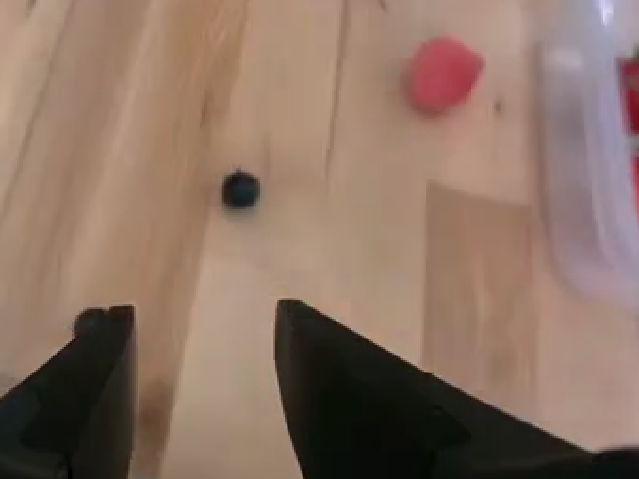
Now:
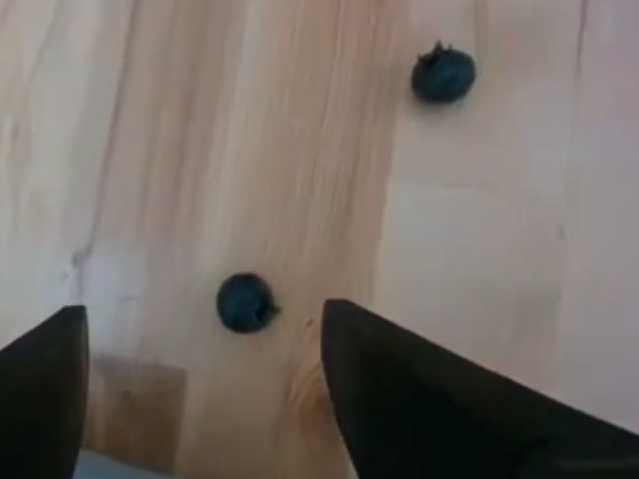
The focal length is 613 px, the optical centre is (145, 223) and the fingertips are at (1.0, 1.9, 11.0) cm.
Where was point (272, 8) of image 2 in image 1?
[132, 132]
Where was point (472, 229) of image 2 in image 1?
[255, 293]
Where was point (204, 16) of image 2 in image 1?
[84, 131]
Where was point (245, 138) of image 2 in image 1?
[106, 216]
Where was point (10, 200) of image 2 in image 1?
out of view
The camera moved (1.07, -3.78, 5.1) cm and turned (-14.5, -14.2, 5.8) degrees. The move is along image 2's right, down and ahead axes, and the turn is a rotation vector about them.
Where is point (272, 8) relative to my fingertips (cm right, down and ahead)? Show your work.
Match in image 1: (132, 132)
Lens distortion: small
With the camera's turn undone = (132, 132) rotated by (14.5, 14.2, -5.8) degrees = (273, -48)
Parallax in y = -48 - 8 = -56 px
Pixels from centre = -48 - 223 = -271 px
Depth = (focal length · move down - pixels from centre · move ahead) / parallax = (613 · (-3.78) - (-271) · 5.1) / (-56) = (-2317.14 - (-1382.1)) / (-56) = -935.04 / (-56) = 16.7 cm
Right of the camera = (x - centre x) · depth / focal length = (272 - 145) · 16.7 / 613 = 3.5 cm
Down from the camera = (y - centre y) · depth / focal length = (8 - 223) · 16.7 / 613 = -5.9 cm
From the fingertips = (right, down, depth) - fingertips = (3.5, -5.9, 16.7) - (1.0, 1.9, 11.0) = (2.5, -7.8, 5.7) cm
Between the fingers? no
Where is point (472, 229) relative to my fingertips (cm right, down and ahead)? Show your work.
Match in image 1: (255, 293)
Lens distortion: small
With the camera's turn undone = (255, 293) rotated by (14.5, 14.2, -5.8) degrees = (423, 115)
Parallax in y = 115 - 229 = -114 px
Pixels from centre = 115 - 223 = -108 px
Depth = (focal length · move down - pixels from centre · move ahead) / parallax = (613 · (-3.78) - (-108) · 5.1) / (-114) = (-2317.14 - (-550.8)) / (-114) = -1766.34 / (-114) = 15.5 cm
Right of the camera = (x - centre x) · depth / focal length = (472 - 145) · 15.5 / 613 = 8.3 cm
Down from the camera = (y - centre y) · depth / focal length = (229 - 223) · 15.5 / 613 = 0.2 cm
From the fingertips = (right, down, depth) - fingertips = (8.3, 0.2, 15.5) - (1.0, 1.9, 11.0) = (7.3, -1.7, 4.5) cm
Between the fingers? no
